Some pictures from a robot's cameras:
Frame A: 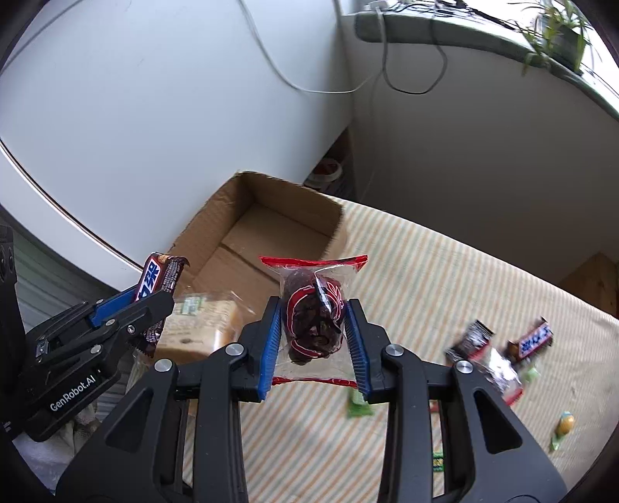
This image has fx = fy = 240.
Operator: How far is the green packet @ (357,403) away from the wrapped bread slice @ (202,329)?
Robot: 0.162 m
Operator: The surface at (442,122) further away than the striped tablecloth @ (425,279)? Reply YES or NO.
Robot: YES
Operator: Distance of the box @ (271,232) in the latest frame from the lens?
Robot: 0.300 m
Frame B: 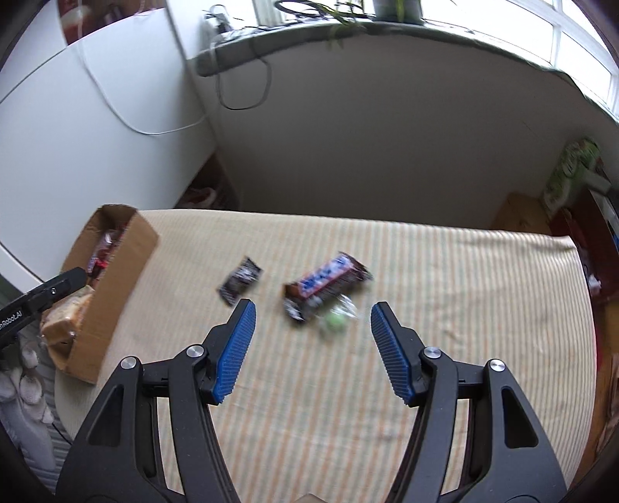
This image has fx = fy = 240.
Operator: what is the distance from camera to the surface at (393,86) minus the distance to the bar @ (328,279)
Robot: 0.209 m
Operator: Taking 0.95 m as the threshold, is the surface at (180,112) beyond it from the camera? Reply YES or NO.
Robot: NO
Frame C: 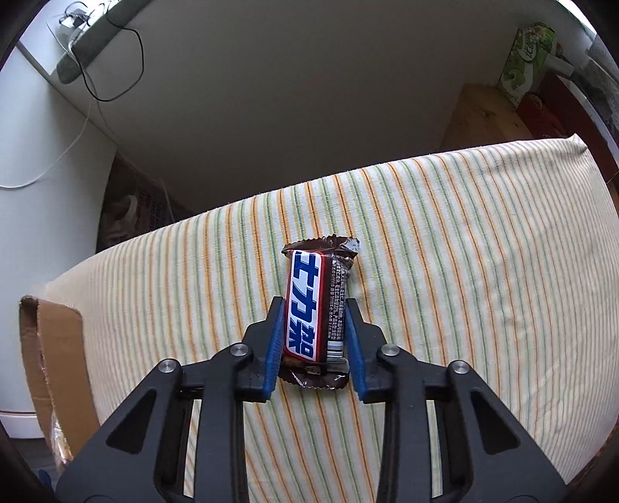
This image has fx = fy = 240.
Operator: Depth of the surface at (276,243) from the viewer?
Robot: 0.133 m
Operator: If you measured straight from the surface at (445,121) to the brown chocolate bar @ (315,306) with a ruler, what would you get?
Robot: 0.741 m
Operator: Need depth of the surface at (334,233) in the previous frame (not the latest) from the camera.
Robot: 0.256 m
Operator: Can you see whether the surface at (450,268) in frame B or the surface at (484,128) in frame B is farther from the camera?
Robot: the surface at (484,128) in frame B
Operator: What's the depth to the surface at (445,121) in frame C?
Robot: 0.567 m
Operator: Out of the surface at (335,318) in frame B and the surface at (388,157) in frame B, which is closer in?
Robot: the surface at (335,318) in frame B
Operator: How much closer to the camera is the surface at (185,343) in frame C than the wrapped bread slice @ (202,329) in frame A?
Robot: 0.062 m
